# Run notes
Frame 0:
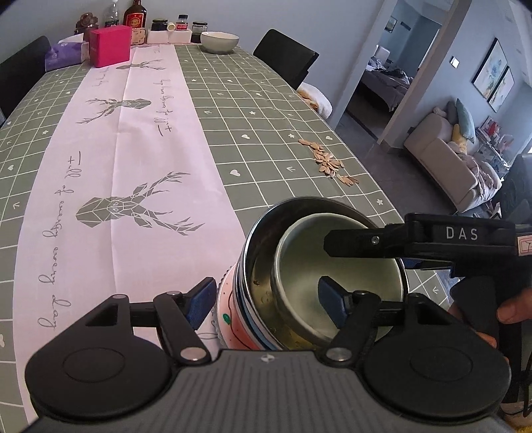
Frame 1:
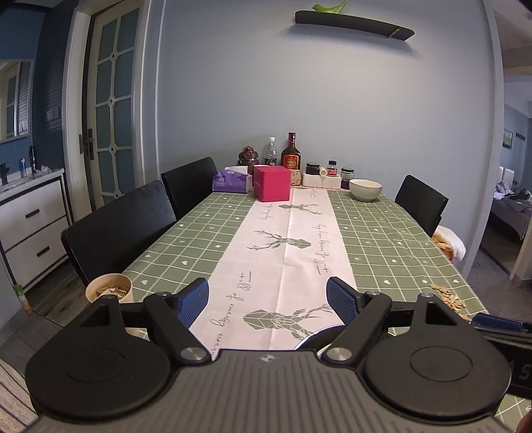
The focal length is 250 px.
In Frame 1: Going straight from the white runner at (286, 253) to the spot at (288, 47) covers 1046 mm.
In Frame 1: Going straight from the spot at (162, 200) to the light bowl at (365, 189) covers 767 mm.
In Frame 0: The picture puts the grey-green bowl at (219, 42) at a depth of 705 mm.
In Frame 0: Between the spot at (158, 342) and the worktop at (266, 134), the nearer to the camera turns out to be the spot at (158, 342).
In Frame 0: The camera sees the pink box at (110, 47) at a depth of 486 mm.
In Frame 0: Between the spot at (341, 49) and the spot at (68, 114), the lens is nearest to the spot at (68, 114).
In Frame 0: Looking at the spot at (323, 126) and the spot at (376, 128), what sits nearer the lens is the spot at (323, 126).
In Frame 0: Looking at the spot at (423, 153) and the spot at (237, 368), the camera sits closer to the spot at (237, 368).
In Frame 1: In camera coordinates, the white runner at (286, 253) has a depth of 584 mm.
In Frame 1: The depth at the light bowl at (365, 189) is 962 mm.
